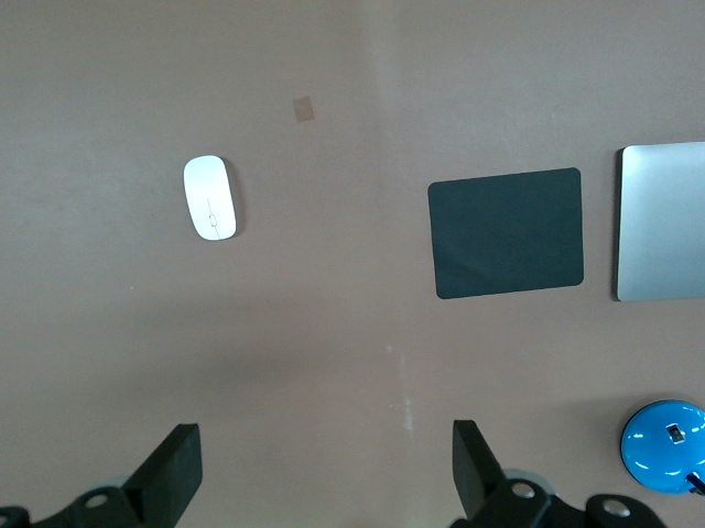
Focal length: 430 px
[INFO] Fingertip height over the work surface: 437 mm
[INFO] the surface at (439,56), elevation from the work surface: 0 mm
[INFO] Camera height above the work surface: 589 mm
